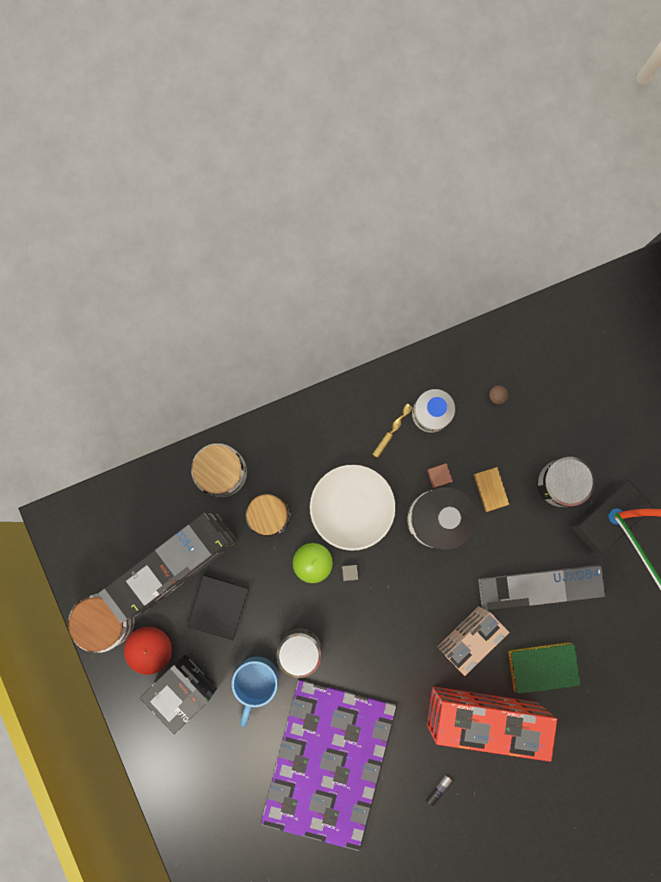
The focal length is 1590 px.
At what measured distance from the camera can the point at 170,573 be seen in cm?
218.5

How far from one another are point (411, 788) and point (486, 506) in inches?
17.78

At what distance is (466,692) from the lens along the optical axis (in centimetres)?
245.0

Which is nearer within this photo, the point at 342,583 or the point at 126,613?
the point at 126,613

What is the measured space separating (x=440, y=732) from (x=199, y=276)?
1302mm

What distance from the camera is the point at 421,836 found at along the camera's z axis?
8.070ft

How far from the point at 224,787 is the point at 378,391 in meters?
0.661

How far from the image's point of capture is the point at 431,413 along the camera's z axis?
2.361m

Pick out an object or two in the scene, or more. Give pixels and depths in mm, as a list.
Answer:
- block [491, 489]: 2469 mm
- jar [97, 625]: 2342 mm

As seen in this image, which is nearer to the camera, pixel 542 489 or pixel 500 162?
pixel 542 489

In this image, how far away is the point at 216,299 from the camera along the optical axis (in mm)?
3229

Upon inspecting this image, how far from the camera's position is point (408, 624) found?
2478 millimetres

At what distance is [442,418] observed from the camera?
2.384 meters

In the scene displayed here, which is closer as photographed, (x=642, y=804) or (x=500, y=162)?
(x=642, y=804)

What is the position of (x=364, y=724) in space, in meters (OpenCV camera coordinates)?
(0.052, 0.437, 2.447)

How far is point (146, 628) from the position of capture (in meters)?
2.432

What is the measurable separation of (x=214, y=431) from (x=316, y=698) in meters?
0.445

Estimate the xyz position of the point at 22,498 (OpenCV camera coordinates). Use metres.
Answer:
(-0.621, 0.115, 3.205)
